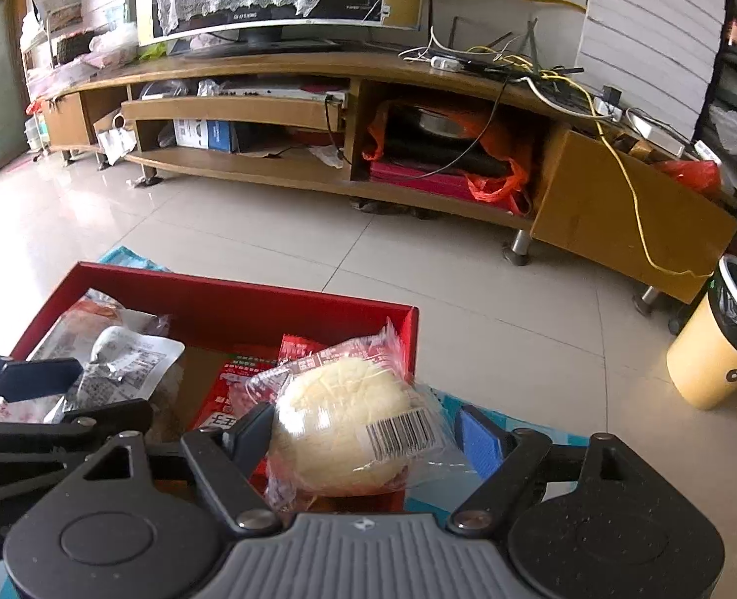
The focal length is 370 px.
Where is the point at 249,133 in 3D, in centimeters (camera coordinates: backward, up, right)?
(-85.9, 43.6, -30.5)

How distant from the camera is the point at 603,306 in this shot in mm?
740

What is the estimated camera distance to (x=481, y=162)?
0.680 m

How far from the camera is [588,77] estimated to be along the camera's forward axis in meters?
0.677

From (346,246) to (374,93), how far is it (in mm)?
335

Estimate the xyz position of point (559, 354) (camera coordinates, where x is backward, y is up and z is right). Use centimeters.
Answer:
(-63.3, -9.9, 36.6)

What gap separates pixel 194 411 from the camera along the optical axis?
0.757ft

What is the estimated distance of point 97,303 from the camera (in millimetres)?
199

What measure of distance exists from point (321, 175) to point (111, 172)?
3.039 feet

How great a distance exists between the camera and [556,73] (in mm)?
621

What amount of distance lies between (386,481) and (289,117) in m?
0.703

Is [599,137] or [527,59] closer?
[599,137]

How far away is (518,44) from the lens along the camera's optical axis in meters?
0.707

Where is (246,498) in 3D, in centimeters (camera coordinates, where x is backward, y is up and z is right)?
(-5.9, -3.7, -2.3)

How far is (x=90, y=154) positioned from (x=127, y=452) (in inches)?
71.74

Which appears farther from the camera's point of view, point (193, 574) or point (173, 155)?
point (173, 155)

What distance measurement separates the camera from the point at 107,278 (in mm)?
238

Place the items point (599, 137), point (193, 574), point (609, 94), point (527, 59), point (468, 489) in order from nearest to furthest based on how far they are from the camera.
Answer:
point (193, 574) < point (468, 489) < point (599, 137) < point (609, 94) < point (527, 59)

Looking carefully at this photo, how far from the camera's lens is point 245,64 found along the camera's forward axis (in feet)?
2.070

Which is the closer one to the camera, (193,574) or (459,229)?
(193,574)

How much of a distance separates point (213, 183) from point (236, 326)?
888mm

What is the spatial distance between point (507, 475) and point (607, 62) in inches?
40.35

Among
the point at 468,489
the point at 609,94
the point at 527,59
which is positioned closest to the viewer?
the point at 468,489
